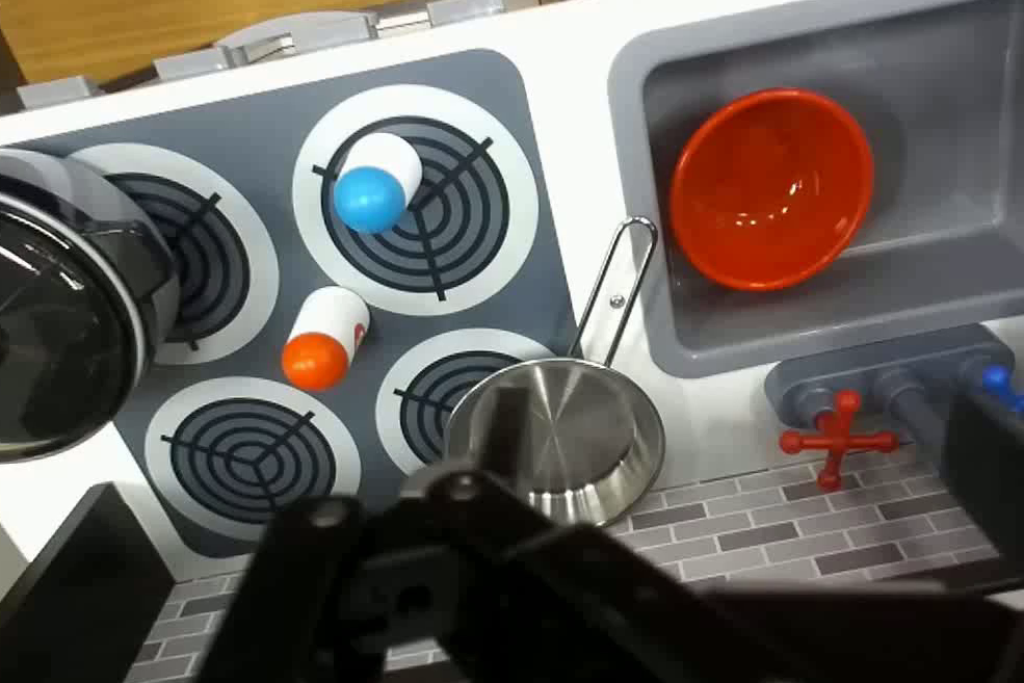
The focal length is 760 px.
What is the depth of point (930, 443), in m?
0.367
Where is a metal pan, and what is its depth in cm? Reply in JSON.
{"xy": [583, 469], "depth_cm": 44.4}
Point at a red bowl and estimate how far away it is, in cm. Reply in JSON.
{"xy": [772, 173], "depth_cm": 43.8}
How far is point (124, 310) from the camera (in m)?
0.330
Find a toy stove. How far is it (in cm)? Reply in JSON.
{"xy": [246, 443], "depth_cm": 43.4}
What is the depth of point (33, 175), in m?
0.320
